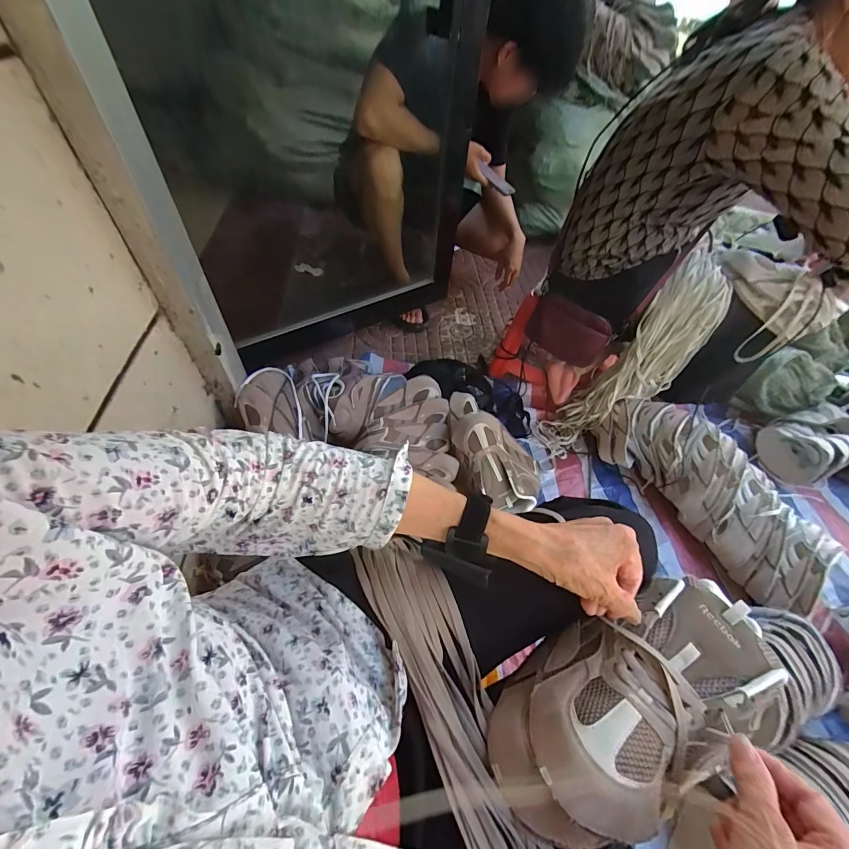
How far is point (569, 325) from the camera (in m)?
0.893
